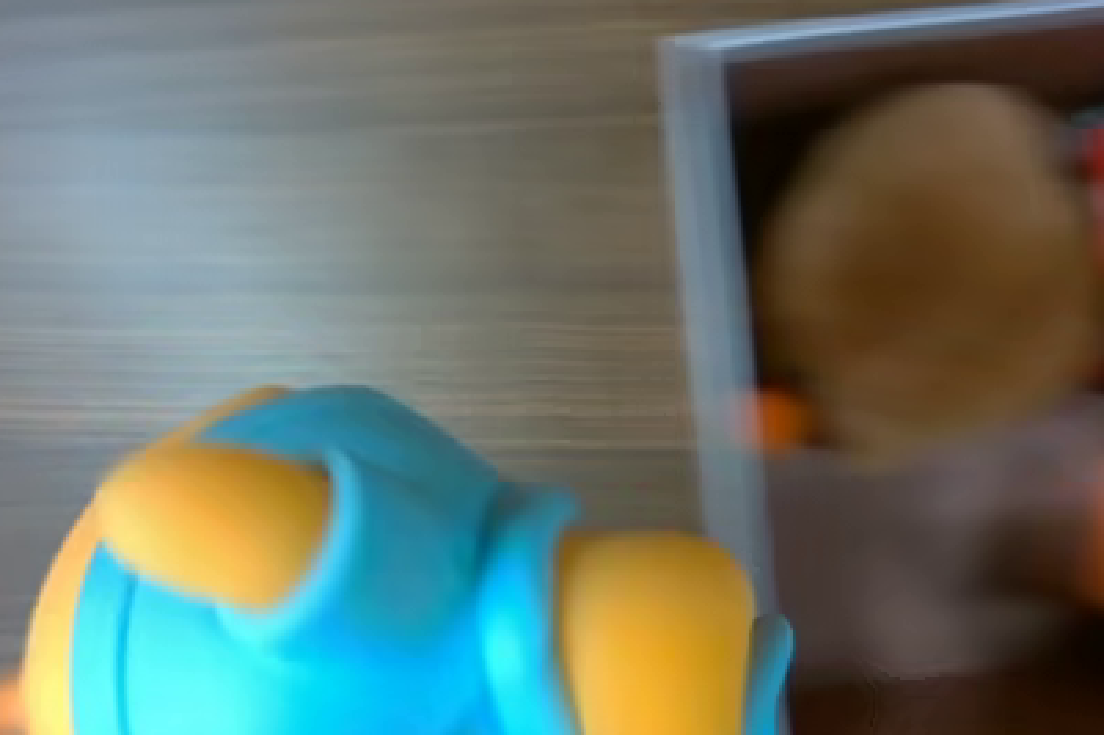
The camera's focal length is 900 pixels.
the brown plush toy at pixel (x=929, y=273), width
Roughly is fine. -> 0.09 m
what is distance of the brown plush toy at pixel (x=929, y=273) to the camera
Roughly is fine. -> 0.23 m
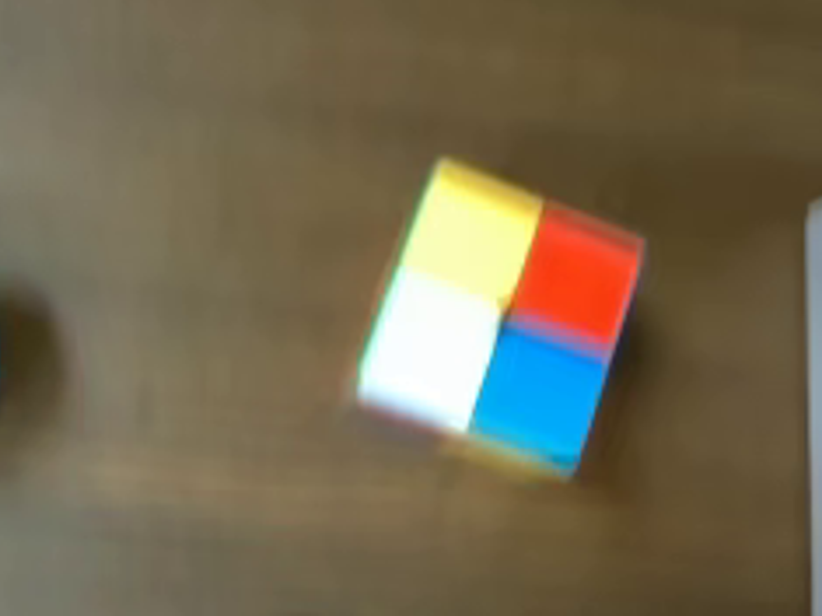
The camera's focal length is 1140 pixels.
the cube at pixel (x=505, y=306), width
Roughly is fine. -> 0.05 m
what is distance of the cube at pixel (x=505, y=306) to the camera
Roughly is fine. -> 0.24 m
